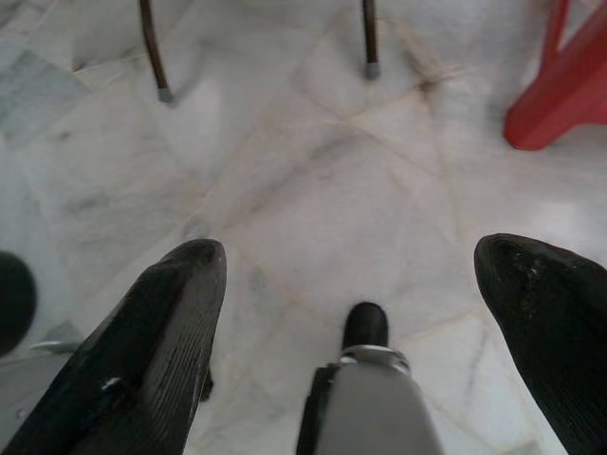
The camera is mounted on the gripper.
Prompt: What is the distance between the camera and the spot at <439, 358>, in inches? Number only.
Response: 23.4

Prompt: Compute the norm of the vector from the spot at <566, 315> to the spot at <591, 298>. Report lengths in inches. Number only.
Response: 0.2

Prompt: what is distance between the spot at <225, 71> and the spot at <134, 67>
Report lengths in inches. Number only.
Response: 8.2

